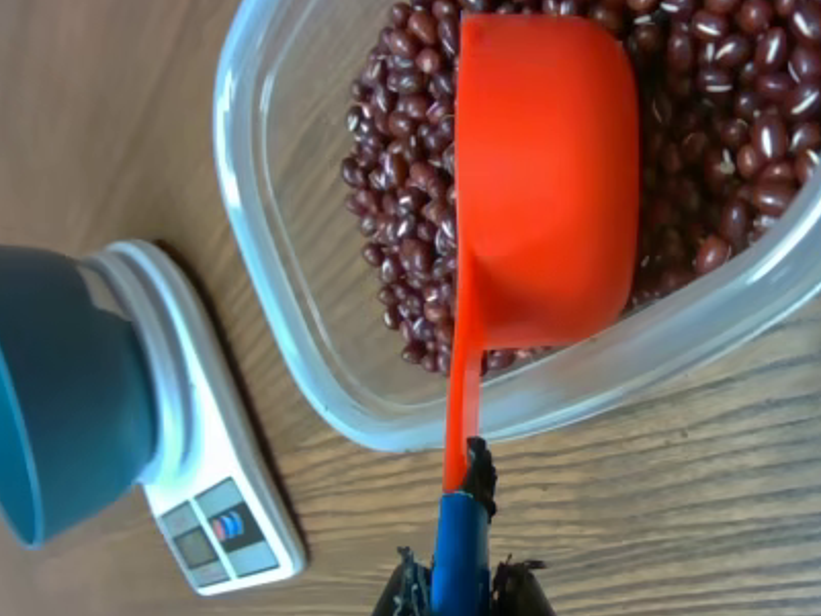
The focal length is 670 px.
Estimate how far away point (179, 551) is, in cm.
44.4
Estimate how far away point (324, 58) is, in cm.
26.2
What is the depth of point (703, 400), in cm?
18.4
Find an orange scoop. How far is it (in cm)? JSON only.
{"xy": [547, 179], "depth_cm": 11.0}
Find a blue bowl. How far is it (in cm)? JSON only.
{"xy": [48, 373], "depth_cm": 30.1}
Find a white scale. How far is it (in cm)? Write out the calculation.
Location: (220, 514)
Opposite edges: (110, 247), (251, 586)
Size in pixels = √((251 - 110)² + (586 - 247)²) = 367 px
Physical size ≈ 20.8 cm
Distance = focal length · physical size / size in pixels = 670 · 20.8 / 367 = 38.0 cm
